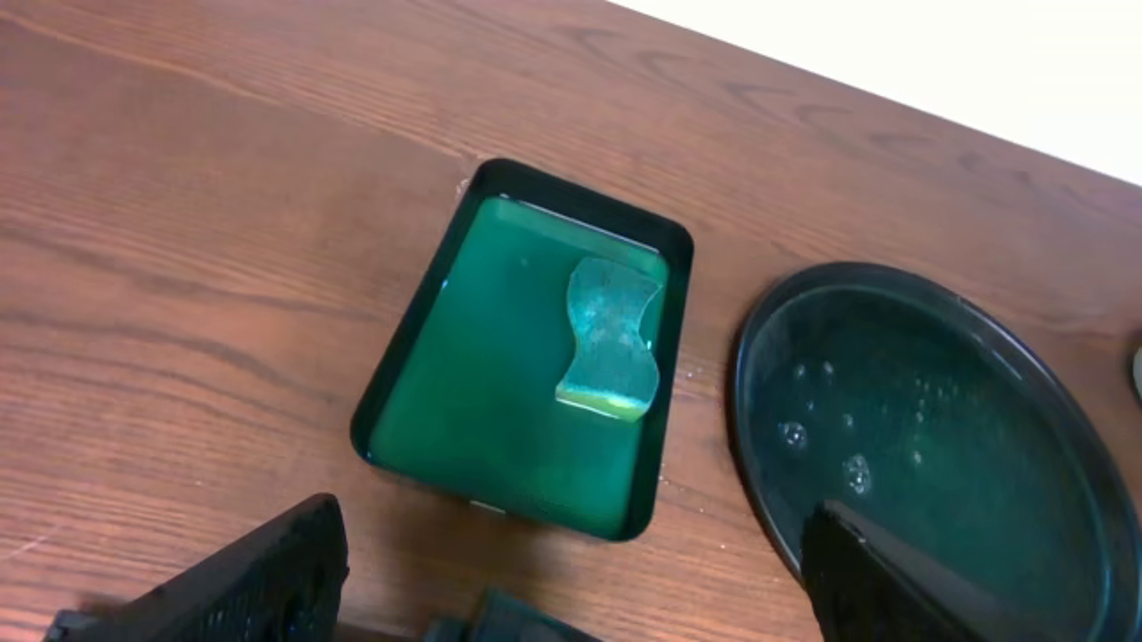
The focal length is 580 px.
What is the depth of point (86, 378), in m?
0.342
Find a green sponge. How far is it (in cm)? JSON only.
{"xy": [609, 384], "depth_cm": 39.7}
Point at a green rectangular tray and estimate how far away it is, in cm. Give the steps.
Location: (466, 427)
Endpoints: (412, 302), (670, 394)
Size in the image = sqrt((670 - 412)^2 + (394 - 302)^2) = 274 px
Real size ≈ 19.7 cm
Distance = focal length * real size / size in the image = 580 * 19.7 / 274 = 41.7 cm
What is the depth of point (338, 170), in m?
0.472
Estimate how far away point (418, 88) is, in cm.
54.7
